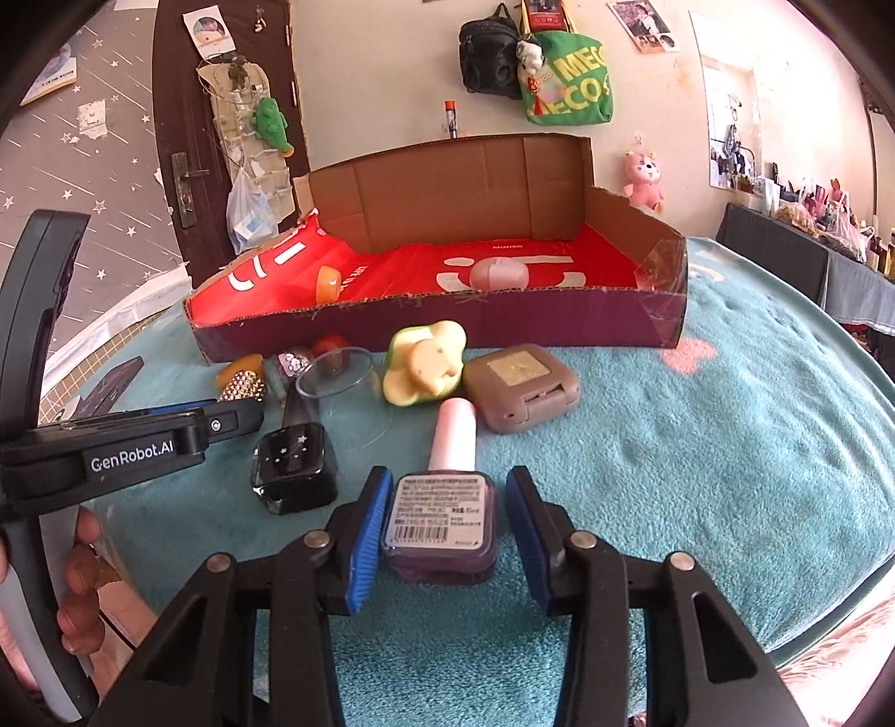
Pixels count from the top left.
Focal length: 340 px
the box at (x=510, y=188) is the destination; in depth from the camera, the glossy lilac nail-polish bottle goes farther
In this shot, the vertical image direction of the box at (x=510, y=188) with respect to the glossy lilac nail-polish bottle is up.
